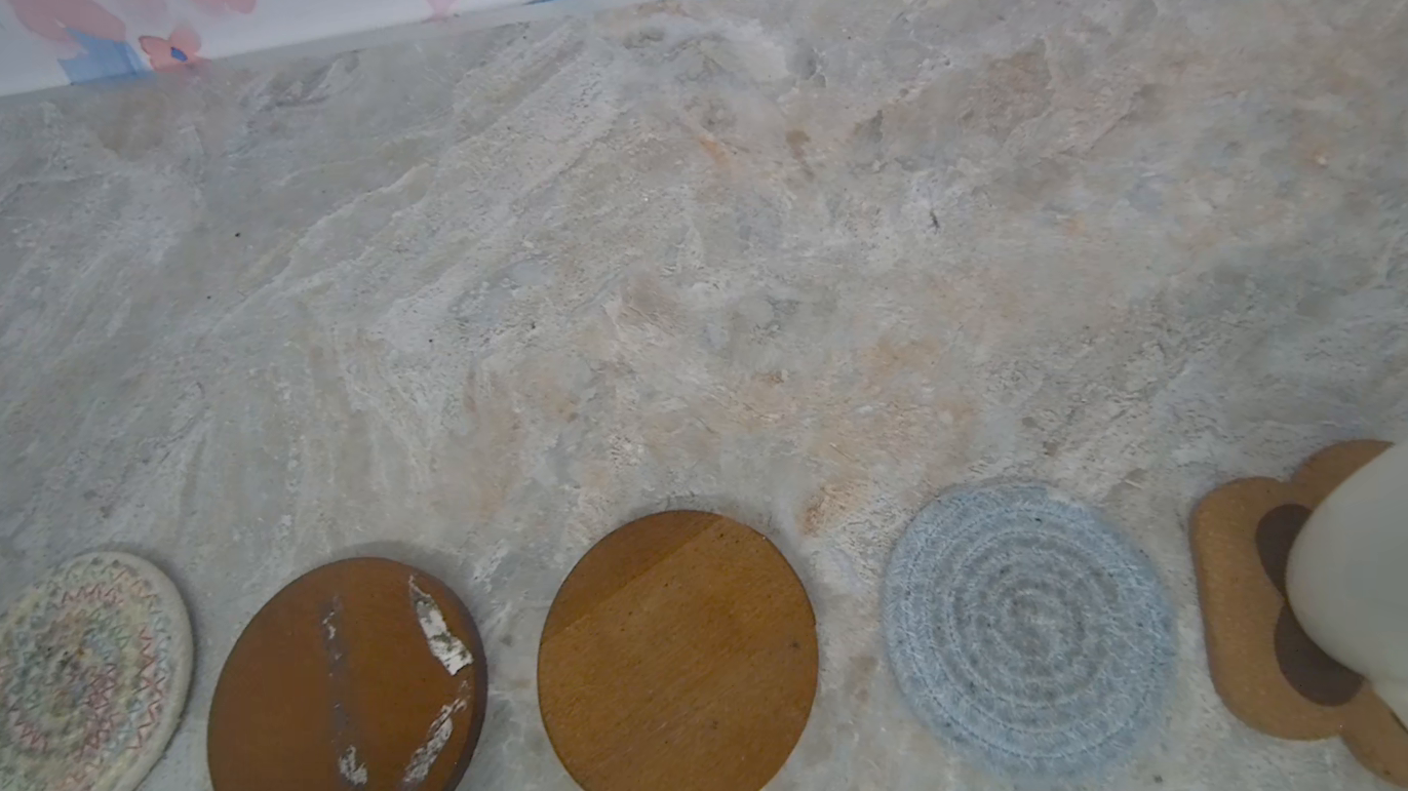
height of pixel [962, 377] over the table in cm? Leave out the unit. 0.0
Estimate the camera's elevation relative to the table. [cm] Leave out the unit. 28.1
